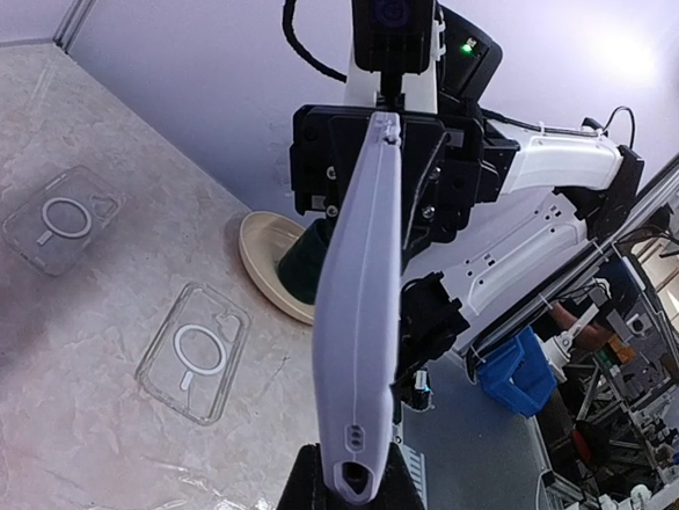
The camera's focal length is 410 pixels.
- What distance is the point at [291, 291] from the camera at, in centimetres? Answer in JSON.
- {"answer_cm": 53.2}
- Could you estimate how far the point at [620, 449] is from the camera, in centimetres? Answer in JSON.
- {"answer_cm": 246.3}
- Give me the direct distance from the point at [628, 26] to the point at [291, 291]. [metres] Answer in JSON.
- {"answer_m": 0.705}
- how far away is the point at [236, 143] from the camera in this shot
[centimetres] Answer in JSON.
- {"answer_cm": 66.0}
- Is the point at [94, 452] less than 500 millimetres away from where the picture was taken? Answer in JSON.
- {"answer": true}
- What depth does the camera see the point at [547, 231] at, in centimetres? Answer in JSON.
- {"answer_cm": 46.0}
